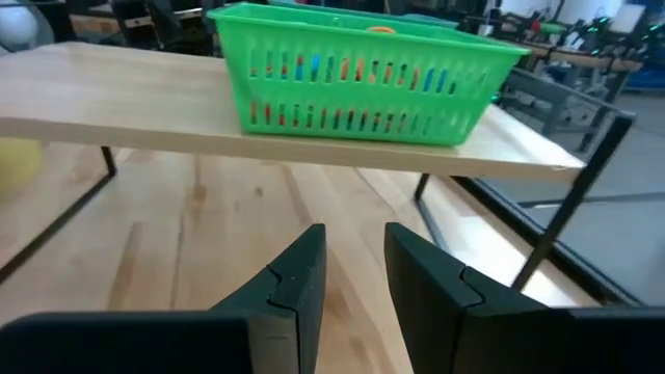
How far ahead of your fingertips is the thin black bar at x=31, y=248, counting only the way the gripper faces? Answer: 0.157 meters
How much should the end effector move right or left, up or down, and forward or back to get to the wooden board at x=88, y=94? Answer: 0.166 meters left, 0.035 meters up and 0.127 meters forward
Depth estimate for the green basket at x=334, y=79, please. Answer: 0.165 meters
Should the jaws be shifted right to match up with the thin black bar at x=31, y=248? True or false? Answer: false
